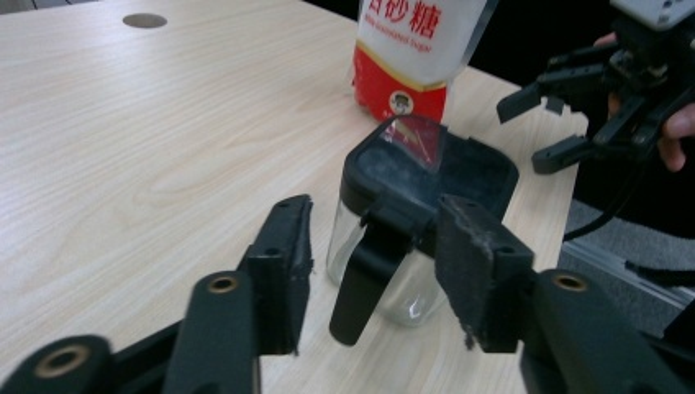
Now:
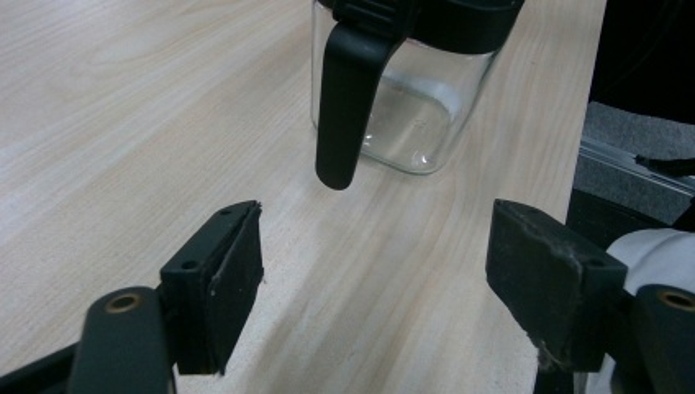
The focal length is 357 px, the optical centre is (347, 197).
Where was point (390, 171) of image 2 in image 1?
[386, 321]
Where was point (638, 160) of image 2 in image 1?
[627, 265]
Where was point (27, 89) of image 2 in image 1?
[98, 214]
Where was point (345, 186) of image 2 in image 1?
[349, 346]
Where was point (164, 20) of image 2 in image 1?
[212, 152]
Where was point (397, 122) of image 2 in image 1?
[395, 290]
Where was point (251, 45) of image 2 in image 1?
[281, 182]
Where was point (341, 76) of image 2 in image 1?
[356, 281]
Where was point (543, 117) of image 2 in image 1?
hidden
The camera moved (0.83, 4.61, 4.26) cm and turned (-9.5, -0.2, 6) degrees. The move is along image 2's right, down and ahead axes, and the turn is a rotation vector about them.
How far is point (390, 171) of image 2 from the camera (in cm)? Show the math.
In image 1: (386, 321)
Lens distortion: small
With the camera's turn undone = (386, 321) rotated by (9.5, 0.2, -6) degrees = (395, 253)
Parallax in y = 253 - 171 = 82 px
Pixels from centre = 253 - 197 = 56 px
Depth = (focal length · move down - pixels from centre · move ahead) / parallax = (357 · 4.61 - 56 · 4.26) / 82 = (1645.77 - 238.56) / 82 = 1407.21 / 82 = 17.2 cm
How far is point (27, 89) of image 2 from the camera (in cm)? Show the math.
In image 1: (98, 214)
Lens distortion: small
With the camera's turn undone = (98, 214) rotated by (9.5, 0.2, -6) degrees = (100, 181)
Parallax in y = 181 - 89 = 92 px
Pixels from centre = 181 - 197 = -16 px
Depth = (focal length · move down - pixels from centre · move ahead) / parallax = (357 · 4.61 - (-16) · 4.26) / 92 = (1645.77 - (-68.16)) / 92 = 1713.93 / 92 = 18.6 cm
